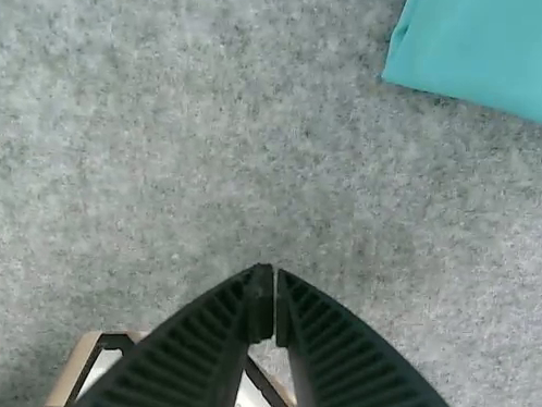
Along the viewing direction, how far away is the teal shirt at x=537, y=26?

~17.2 centimetres

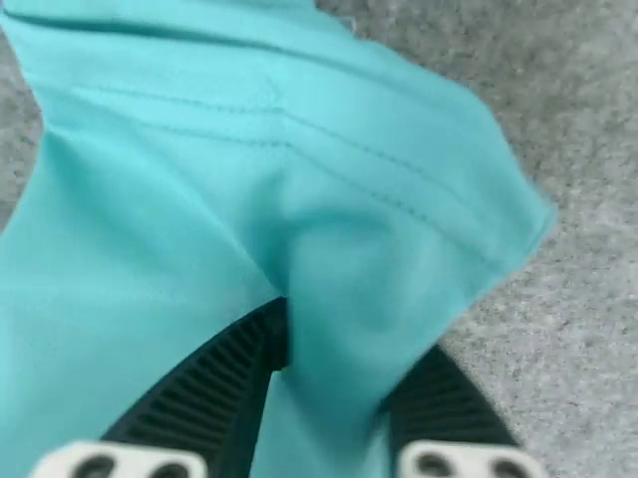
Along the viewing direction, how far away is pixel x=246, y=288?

~14.4 centimetres

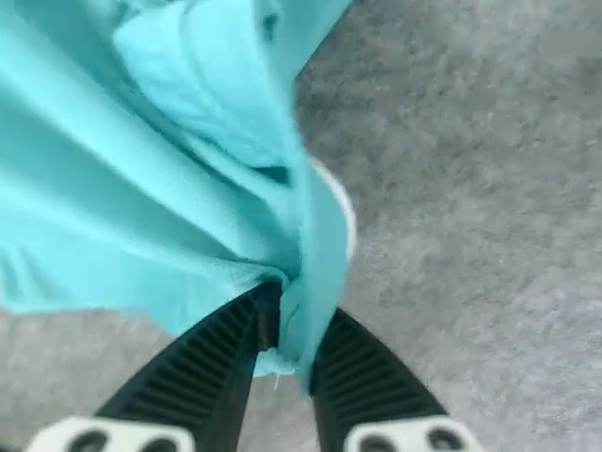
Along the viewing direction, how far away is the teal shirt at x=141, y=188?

~15.7 centimetres

